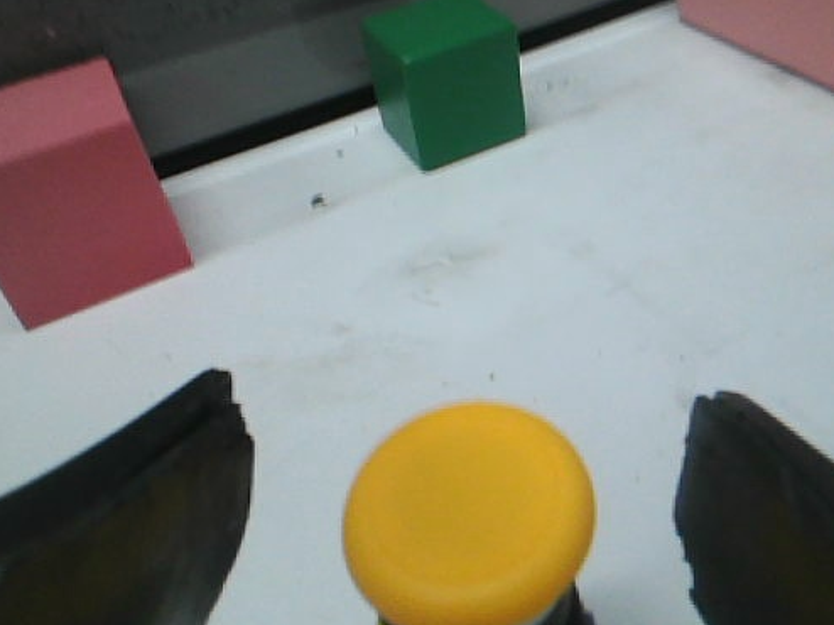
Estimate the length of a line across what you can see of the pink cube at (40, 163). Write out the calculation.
Real size ≈ 8.2 cm
Endpoints: (10, 87), (96, 300)
Size in the image = √((96 - 10)² + (300 - 87)²) = 230 px
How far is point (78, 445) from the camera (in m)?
0.24
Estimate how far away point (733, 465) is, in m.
0.10
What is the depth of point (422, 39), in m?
0.32
